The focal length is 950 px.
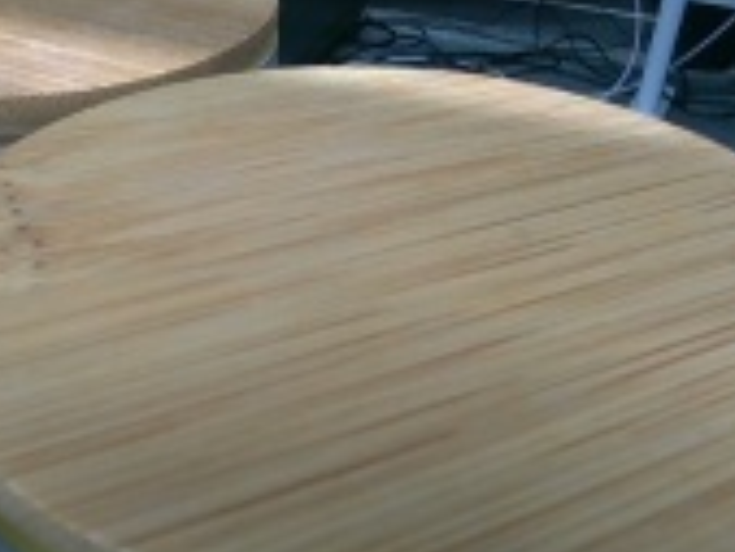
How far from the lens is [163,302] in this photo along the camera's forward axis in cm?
6.6

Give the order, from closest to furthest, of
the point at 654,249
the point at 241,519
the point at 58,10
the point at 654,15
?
the point at 241,519 → the point at 654,249 → the point at 58,10 → the point at 654,15

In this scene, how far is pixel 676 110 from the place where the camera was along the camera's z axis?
2012 mm

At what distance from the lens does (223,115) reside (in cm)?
8.9

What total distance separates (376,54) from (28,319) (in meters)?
2.095

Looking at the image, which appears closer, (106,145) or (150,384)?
(150,384)

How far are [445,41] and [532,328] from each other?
7.128 ft

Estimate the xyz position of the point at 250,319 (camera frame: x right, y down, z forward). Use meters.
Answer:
(-0.008, 0.003, 0.065)

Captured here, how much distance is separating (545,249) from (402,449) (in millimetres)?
25

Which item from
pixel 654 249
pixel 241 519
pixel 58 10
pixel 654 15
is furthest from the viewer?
pixel 654 15

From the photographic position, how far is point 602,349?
0.217 ft

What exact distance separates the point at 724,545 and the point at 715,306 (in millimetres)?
22

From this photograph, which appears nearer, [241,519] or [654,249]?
[241,519]

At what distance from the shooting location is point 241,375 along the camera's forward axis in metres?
0.060

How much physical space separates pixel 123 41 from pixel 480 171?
0.054 metres

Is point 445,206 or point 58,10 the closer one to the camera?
point 445,206

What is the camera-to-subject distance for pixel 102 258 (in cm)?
6.9

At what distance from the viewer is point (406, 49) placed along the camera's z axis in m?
2.123

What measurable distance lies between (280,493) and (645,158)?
2.06 inches

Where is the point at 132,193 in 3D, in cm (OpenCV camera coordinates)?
(-1.9, -0.7, 7.6)

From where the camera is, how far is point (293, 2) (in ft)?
5.868

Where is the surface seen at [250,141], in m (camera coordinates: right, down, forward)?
(-0.011, -0.012, 0.086)

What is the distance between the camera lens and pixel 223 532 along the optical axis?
5.0 centimetres
